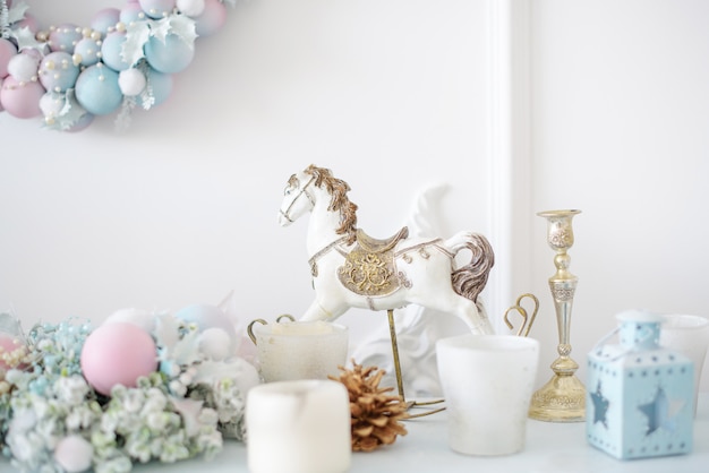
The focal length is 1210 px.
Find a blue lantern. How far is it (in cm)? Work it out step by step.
Location: (639, 393)
Opposite edges: (633, 310), (643, 456)
Size in the image = √((643 − 633)² + (456 − 310)²) = 146 px
Physical size ≈ 12.7 cm
Distance from the camera = focal length × physical size ÷ size in the image = 1210 × 12.7 ÷ 146 = 105.3 cm
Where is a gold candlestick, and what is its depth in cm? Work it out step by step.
Location: (563, 367)
Opposite edges: (561, 211), (561, 421)
Size in the image = 421 − 211 = 210 px
Physical size ≈ 21.0 cm
Distance from the camera = focal length × physical size ÷ size in the image = 1210 × 21.0 ÷ 210 = 121.0 cm
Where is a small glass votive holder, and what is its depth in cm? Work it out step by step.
Location: (299, 349)
Opposite edges: (256, 349), (347, 350)
Size in the image = √((347 − 256)² + (350 − 349)²) = 91 px
Physical size ≈ 8.5 cm
Distance from the camera = focal length × physical size ÷ size in the image = 1210 × 8.5 ÷ 91 = 113.0 cm
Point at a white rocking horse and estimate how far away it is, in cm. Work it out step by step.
Location: (383, 263)
Opposite edges: (281, 208), (492, 328)
Size in the image = √((492 − 281)² + (328 − 208)²) = 243 px
Physical size ≈ 23.5 cm
Distance from the camera = focal length × physical size ÷ size in the image = 1210 × 23.5 ÷ 243 = 117.0 cm
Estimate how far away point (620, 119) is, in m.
1.36
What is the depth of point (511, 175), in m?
1.34
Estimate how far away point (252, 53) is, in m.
1.36
